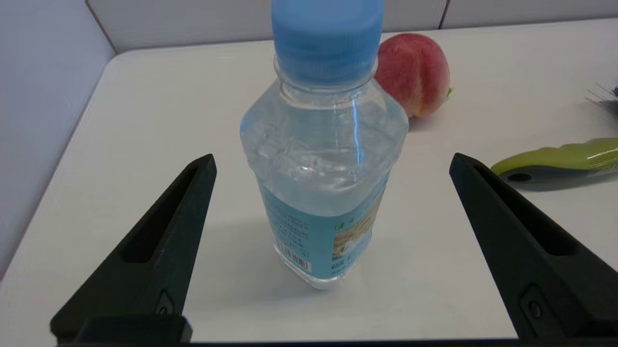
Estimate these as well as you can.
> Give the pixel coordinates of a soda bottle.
column 323, row 163
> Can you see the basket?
No
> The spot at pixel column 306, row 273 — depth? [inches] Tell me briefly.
The depth is 7.6 in.
